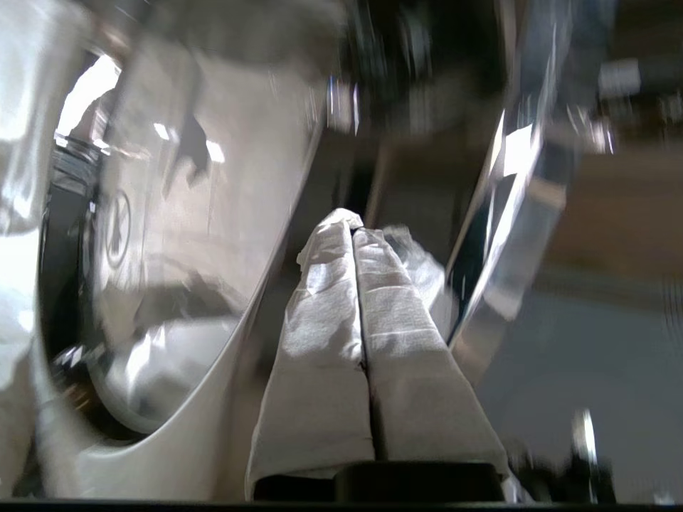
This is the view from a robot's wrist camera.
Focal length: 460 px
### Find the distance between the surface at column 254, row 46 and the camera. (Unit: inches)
35.7in

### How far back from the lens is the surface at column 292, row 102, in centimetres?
113.4cm

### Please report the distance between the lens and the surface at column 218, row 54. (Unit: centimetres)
93.7cm

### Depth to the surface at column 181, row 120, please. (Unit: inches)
37.1in

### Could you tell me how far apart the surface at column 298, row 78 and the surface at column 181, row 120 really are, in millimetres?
325mm

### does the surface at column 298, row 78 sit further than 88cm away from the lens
Yes

